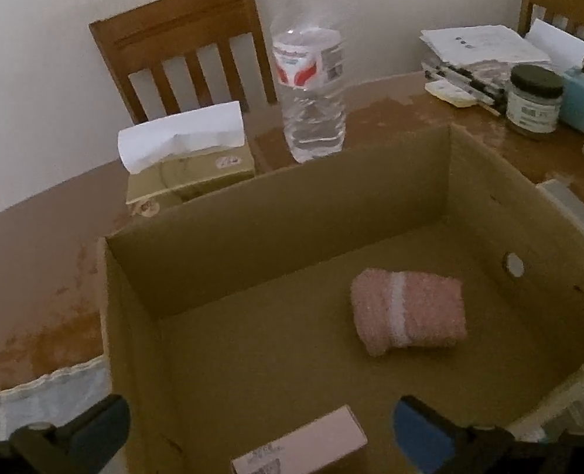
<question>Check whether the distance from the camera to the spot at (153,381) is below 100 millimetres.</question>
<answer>no</answer>
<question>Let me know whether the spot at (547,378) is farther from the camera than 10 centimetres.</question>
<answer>yes</answer>
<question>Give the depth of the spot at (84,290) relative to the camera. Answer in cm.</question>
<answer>Roughly 40.9 centimetres.</answer>
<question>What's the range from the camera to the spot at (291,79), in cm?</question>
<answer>Roughly 42.2 centimetres from the viewpoint.</answer>
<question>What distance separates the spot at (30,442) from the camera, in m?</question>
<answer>0.079 metres.</answer>
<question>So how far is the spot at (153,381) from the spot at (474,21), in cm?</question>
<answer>It's about 139.5 centimetres.</answer>
